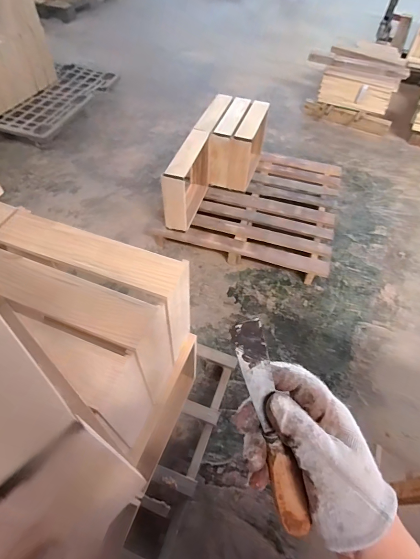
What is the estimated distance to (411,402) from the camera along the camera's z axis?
1316 millimetres

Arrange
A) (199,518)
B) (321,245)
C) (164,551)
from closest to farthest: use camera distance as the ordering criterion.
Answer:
(164,551) → (199,518) → (321,245)

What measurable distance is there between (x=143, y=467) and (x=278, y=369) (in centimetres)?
101.7

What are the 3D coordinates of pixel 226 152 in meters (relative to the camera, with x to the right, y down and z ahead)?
(0.085, -0.680, 1.753)

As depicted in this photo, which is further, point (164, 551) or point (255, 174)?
point (255, 174)

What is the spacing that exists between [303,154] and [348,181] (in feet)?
1.372

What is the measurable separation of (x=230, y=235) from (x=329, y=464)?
1.606 meters

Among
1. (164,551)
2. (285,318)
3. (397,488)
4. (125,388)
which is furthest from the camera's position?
(285,318)

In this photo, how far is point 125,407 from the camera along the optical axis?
674 millimetres

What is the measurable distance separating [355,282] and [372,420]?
683 mm

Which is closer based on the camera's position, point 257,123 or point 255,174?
point 257,123

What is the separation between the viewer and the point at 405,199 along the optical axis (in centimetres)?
214.9

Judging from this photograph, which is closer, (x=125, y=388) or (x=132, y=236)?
(x=125, y=388)

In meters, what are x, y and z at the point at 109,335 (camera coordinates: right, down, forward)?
(-0.193, 0.107, 0.629)

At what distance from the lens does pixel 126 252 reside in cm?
71.4

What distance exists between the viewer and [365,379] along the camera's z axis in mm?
1420

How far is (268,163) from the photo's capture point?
7.096ft

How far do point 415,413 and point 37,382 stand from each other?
4.888ft

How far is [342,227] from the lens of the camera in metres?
1.961

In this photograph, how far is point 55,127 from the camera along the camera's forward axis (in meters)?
2.200

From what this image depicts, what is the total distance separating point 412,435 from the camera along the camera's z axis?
4.126 ft

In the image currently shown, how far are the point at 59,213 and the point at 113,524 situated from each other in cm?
160.0

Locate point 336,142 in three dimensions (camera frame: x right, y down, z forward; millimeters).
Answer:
(942, -1024, 2456)
